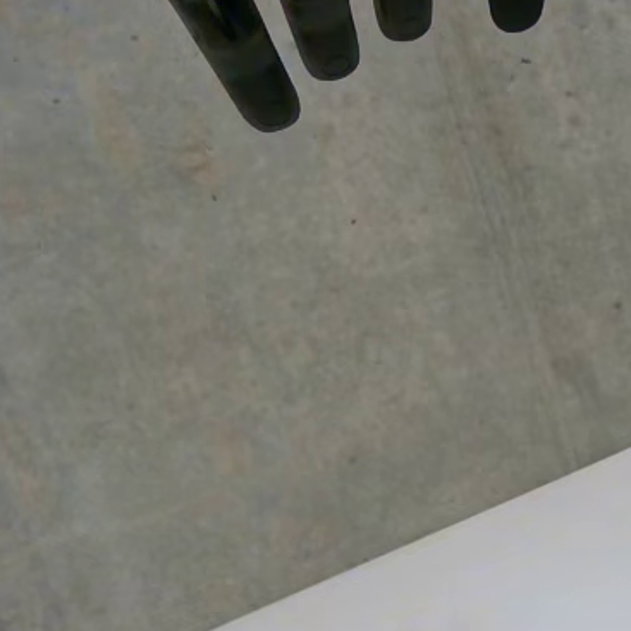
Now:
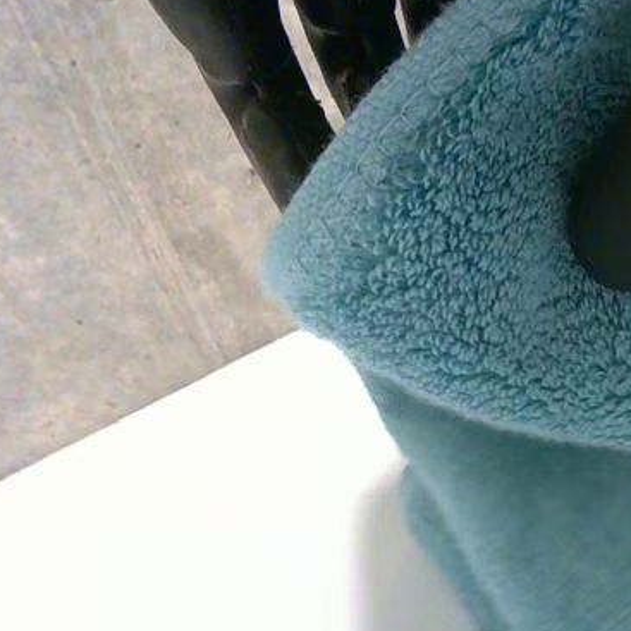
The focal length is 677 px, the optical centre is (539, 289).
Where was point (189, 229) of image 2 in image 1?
[565, 352]
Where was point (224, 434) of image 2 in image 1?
[600, 552]
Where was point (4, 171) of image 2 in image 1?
[450, 303]
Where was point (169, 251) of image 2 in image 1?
[548, 370]
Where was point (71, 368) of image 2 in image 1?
[471, 458]
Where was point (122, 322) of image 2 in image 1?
[509, 425]
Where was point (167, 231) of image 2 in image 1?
[549, 353]
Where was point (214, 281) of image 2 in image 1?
[577, 396]
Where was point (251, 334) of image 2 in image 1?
[600, 444]
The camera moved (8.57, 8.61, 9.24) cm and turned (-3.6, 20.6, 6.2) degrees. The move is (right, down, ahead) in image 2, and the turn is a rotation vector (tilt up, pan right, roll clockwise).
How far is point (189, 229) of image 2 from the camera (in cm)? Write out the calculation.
Same point in image 1: (565, 352)
Lens distortion: small
Corrected for the turn = (565, 352) rotated by (3.6, -20.6, -6.2) degrees = (319, 321)
Parallax in x = 319 - 189 = 130 px
Pixels from centre = 319 - 539 = -220 px
Depth = (focal length * move right - pixels from centre * move ahead) / parallax = (677 * 8.57 - (-220) * 9.24) / 130 = (5801.89 - (-2032.8)) / 130 = 7834.69 / 130 = 60.3 cm
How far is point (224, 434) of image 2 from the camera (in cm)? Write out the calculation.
Same point in image 1: (600, 552)
Lens distortion: small
Corrected for the turn = (600, 552) rotated by (3.6, -20.6, -6.2) degrees = (380, 515)
Parallax in x = 380 - 224 = 156 px
Pixels from centre = 380 - 539 = -159 px
Depth = (focal length * move right - pixels from centre * move ahead) / parallax = (677 * 8.57 - (-159) * 9.24) / 156 = (5801.89 - (-1469.16)) / 156 = 7271.05 / 156 = 46.6 cm
